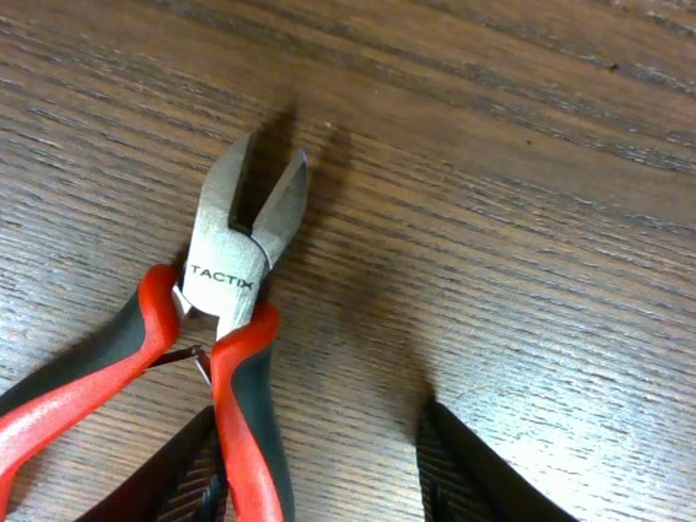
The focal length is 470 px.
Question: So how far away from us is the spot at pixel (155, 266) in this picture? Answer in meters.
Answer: 0.083 meters.

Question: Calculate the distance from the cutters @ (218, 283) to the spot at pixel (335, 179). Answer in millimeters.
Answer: 26 millimeters.

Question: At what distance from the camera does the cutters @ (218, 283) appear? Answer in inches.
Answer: 3.1 inches.

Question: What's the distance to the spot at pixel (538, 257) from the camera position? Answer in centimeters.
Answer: 8.6 centimeters.

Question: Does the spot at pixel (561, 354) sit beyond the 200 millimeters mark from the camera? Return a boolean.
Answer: False

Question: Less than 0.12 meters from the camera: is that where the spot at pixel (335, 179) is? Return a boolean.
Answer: True

